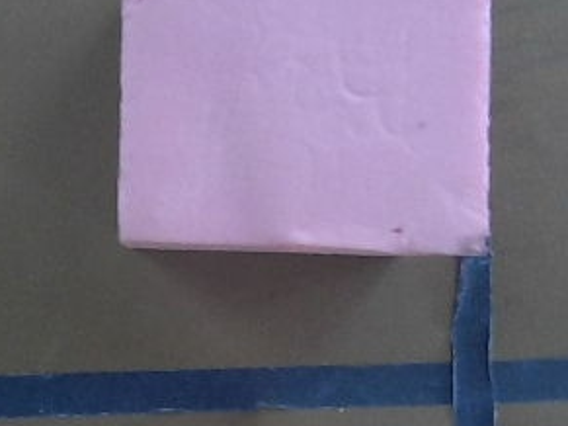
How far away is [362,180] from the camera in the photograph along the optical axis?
0.509 feet

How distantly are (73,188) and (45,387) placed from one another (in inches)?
1.81

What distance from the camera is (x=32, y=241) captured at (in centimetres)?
20.3

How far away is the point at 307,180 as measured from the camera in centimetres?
15.4

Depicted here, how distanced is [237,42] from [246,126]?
0.047 ft

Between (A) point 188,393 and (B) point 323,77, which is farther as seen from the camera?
(A) point 188,393

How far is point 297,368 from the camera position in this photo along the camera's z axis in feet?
0.688

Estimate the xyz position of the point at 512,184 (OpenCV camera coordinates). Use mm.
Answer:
(53, -7, 220)

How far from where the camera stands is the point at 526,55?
0.222 metres

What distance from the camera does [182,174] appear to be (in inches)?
5.94

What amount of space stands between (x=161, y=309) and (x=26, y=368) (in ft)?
0.110

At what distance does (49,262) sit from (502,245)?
10.5 cm

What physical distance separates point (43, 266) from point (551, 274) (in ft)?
0.388

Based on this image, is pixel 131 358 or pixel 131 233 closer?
pixel 131 233

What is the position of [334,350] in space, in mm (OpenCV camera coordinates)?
(12, 32, 211)

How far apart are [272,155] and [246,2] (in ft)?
0.085

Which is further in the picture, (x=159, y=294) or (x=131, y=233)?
(x=159, y=294)

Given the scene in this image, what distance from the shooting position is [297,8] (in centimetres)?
15.5

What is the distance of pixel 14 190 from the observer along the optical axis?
0.667ft

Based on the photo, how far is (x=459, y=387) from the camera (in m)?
0.215

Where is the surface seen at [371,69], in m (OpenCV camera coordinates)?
(0.015, -0.024, 0.156)
